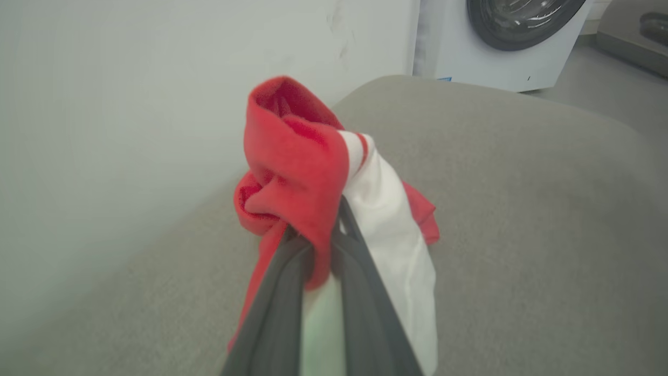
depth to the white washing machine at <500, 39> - 900 mm
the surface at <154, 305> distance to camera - 255 mm
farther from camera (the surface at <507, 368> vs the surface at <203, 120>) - The surface at <203, 120>
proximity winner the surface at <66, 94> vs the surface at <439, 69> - The surface at <66, 94>
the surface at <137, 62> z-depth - 341 mm
